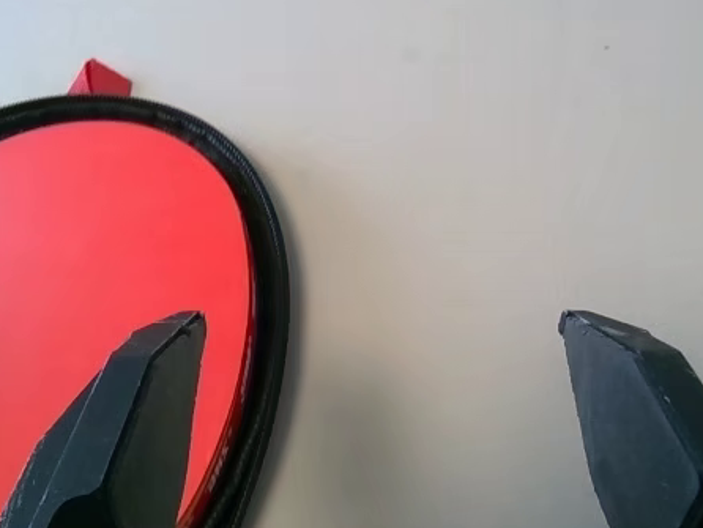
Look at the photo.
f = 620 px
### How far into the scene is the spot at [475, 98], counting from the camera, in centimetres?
About 21.2 cm from the camera.

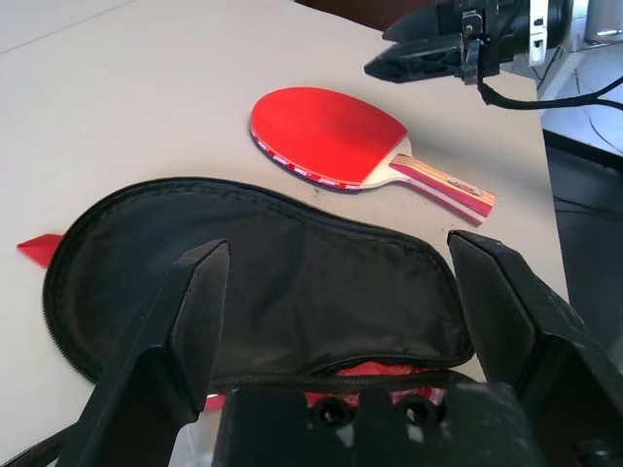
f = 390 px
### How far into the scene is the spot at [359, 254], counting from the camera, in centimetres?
About 29.9 cm from the camera.

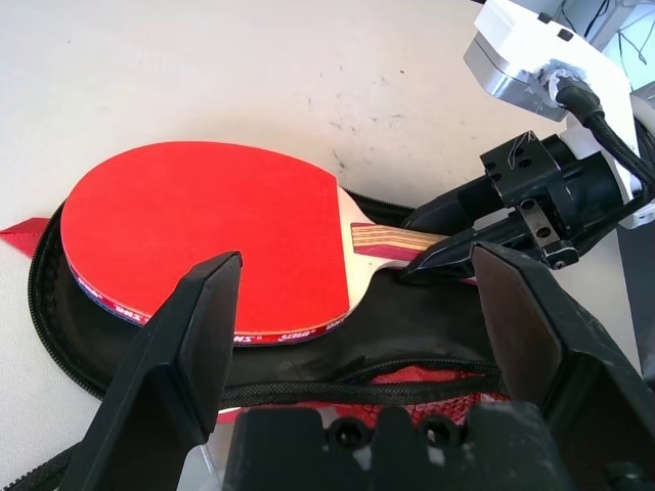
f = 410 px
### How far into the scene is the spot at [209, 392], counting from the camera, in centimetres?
About 9.0 cm from the camera.

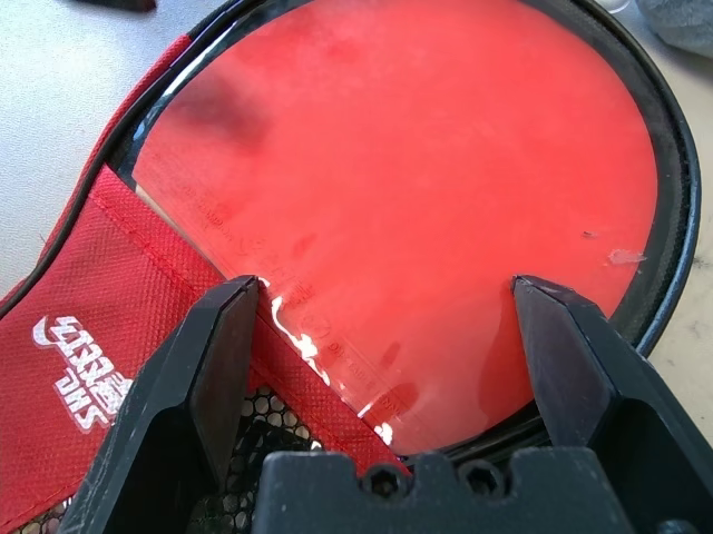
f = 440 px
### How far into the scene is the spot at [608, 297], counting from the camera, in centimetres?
About 12.0 cm from the camera.

